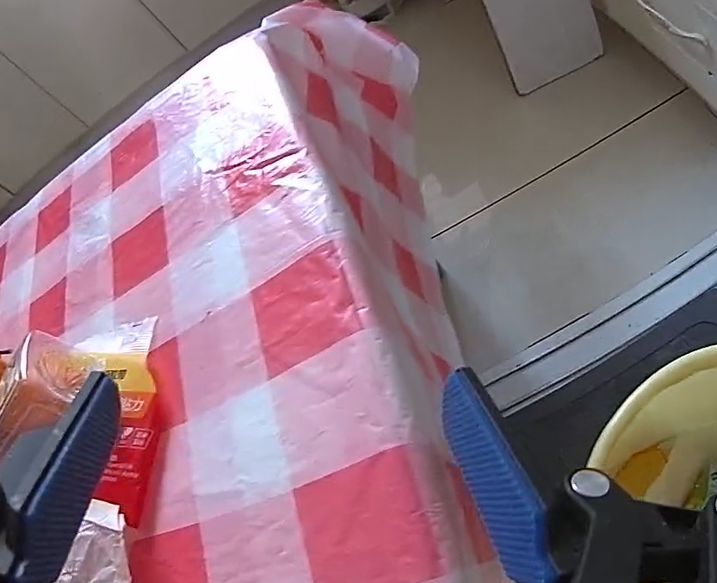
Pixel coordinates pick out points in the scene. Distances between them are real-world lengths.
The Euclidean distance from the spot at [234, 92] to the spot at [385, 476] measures 298 mm.
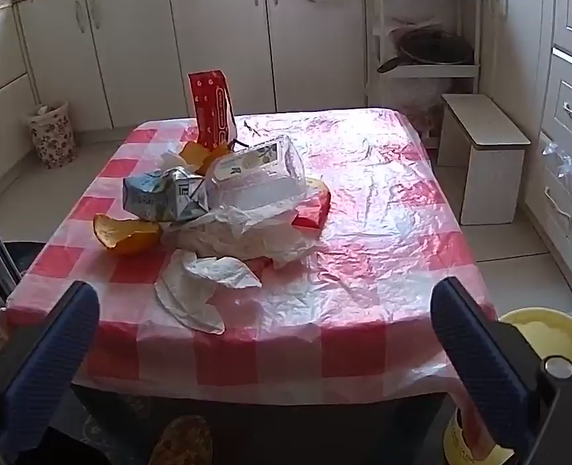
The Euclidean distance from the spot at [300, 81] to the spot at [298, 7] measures 283 mm.
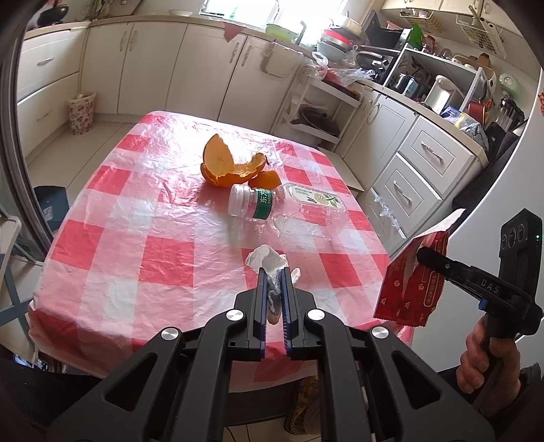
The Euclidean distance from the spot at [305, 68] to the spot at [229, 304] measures 1225 mm.
